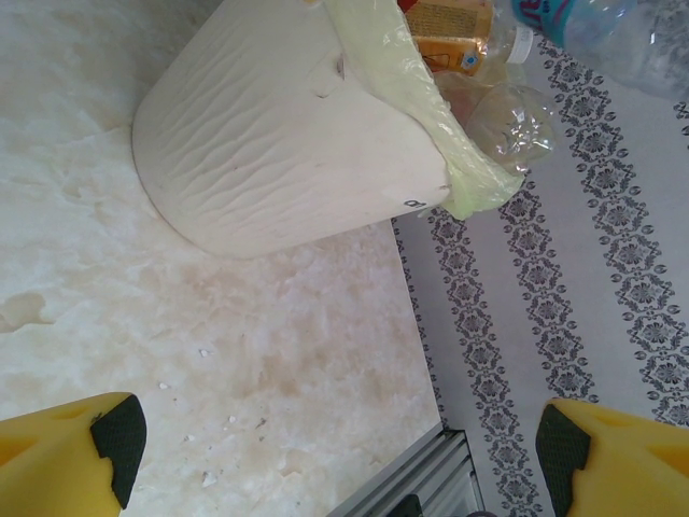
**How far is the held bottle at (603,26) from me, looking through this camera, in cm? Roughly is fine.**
Approx. 24 centimetres.

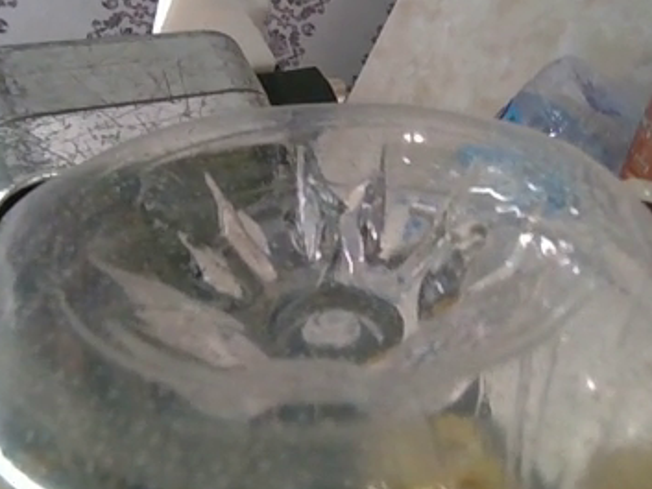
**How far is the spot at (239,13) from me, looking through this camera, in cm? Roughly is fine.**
Approx. 12 centimetres.

